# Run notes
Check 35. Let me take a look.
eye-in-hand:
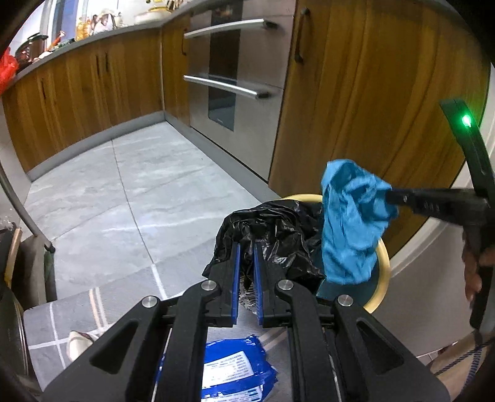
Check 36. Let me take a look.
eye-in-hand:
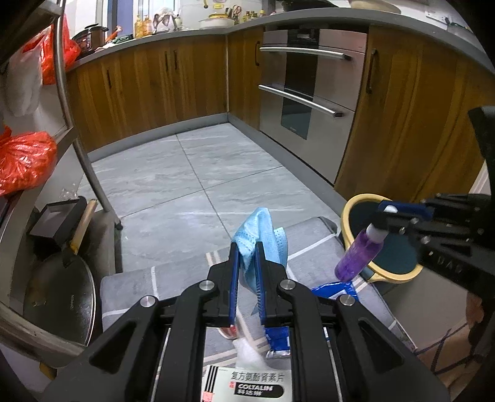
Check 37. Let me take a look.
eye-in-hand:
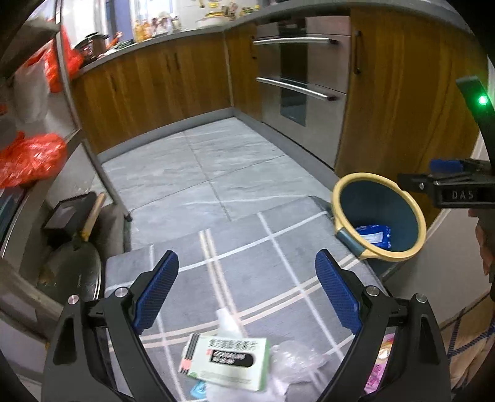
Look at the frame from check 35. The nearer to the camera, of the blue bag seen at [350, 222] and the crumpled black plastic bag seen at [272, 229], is the crumpled black plastic bag.
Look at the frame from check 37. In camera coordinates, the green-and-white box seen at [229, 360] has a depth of 171 mm.
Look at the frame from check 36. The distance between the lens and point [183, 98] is 1171 mm.
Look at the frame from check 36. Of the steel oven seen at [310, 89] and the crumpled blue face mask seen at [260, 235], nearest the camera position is the crumpled blue face mask.
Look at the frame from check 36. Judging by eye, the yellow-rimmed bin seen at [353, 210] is 432 mm from the camera.
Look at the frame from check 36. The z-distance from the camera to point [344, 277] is 202 mm.
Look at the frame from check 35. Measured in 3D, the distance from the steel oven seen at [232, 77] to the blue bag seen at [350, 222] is 585 mm.
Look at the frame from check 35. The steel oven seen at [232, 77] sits 535 mm from the camera.
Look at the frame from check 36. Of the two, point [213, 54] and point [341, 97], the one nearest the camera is point [341, 97].
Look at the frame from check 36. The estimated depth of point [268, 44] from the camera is 680 mm.
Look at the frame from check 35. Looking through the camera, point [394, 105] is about 230 mm away.
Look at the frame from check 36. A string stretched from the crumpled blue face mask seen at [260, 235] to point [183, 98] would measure 1376 mm.
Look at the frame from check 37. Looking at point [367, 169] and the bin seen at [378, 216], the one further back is point [367, 169].
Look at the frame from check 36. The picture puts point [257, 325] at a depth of 259 mm.
